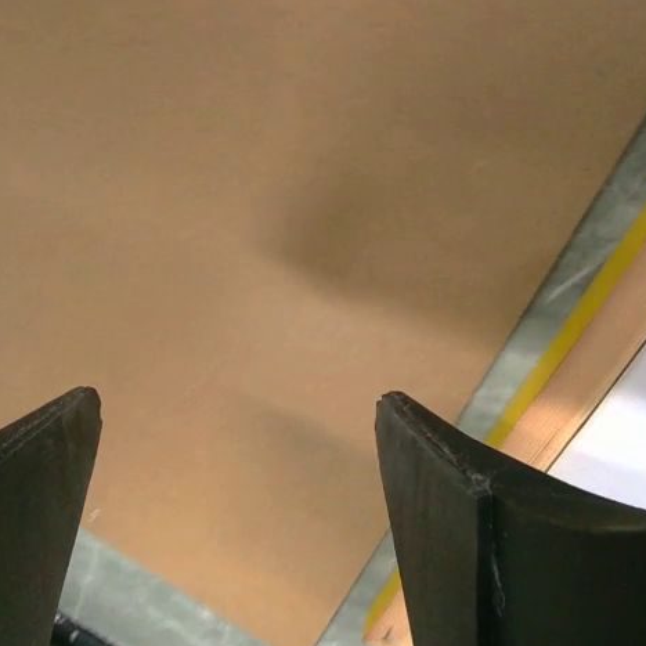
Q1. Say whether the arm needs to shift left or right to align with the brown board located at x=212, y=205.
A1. Left

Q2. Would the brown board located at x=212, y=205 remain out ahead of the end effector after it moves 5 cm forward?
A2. Yep

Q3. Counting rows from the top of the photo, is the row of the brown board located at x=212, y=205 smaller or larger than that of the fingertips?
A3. Smaller

